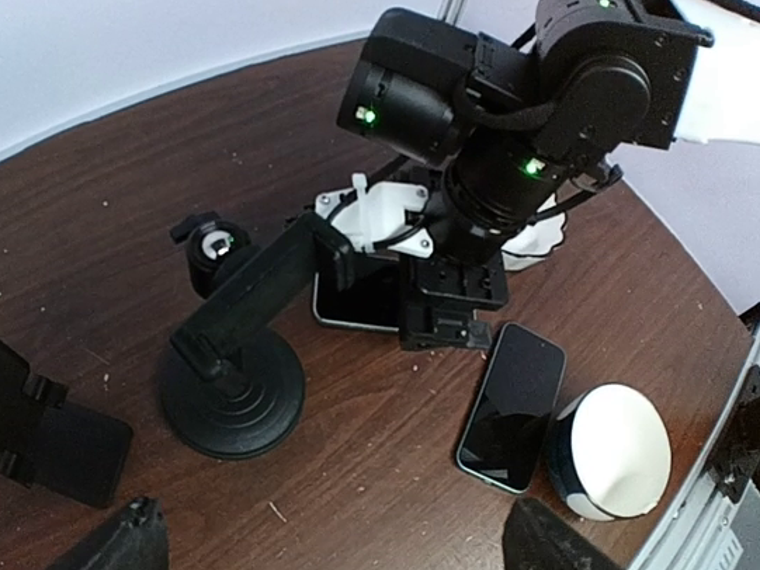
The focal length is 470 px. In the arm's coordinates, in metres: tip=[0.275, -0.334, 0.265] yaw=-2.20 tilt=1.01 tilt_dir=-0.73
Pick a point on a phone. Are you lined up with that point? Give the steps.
Phone: at (502, 444)
Spot straight below the gripper: (279, 546)
Offset right in the picture ≈ 0.178 m
Offset up in the picture ≈ 0.079 m
Picture right, in the arm's axes = (cos(yaw), sin(yaw)) = (cos(-2.20), sin(-2.20)) = (-0.589, -0.808)
Picture up, in the arm's axes = (-sin(yaw), cos(yaw)) = (0.808, -0.589)
Move = offset right × picture right + offset up × picture up = 0.178 × (-0.589, -0.808) + 0.079 × (0.808, -0.589) = (-0.041, -0.190) m
New position = tip + move = (0.275, -0.334) + (-0.041, -0.190) = (0.234, -0.524) m
Length of the move = √((-0.041)² + (-0.190)²) = 0.194 m
Lined up (within 0.02 m)? 0.194 ≥ 0.02, so no
